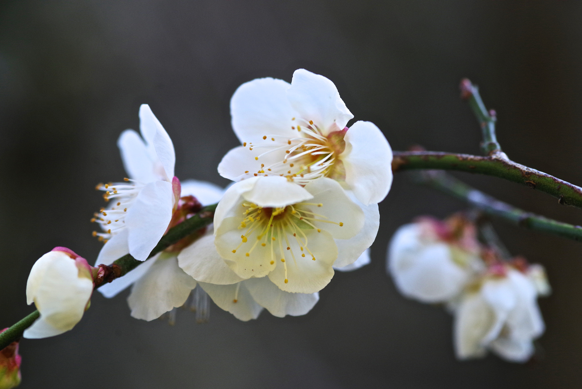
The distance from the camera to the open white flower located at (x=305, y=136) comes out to 3.4 in.
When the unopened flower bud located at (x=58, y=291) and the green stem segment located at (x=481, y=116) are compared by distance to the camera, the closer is the unopened flower bud.
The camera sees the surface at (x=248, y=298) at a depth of 3.3 in.
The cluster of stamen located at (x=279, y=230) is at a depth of 3.2 in.
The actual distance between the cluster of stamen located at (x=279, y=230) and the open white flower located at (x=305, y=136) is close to 0.6 in.
